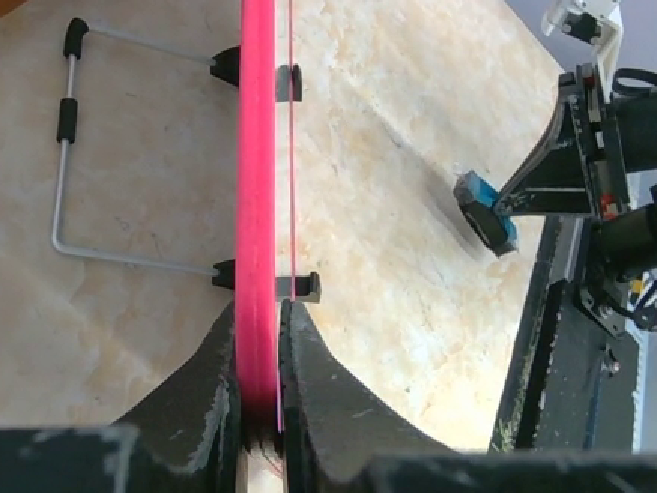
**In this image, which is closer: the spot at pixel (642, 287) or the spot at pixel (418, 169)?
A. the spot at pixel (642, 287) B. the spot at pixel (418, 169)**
B. the spot at pixel (418, 169)

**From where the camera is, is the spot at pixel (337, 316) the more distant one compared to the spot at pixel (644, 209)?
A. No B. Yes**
A. No

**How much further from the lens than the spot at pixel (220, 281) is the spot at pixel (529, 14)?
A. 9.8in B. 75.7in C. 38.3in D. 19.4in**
D. 19.4in

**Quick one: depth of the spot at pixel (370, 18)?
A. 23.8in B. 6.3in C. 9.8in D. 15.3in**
A. 23.8in

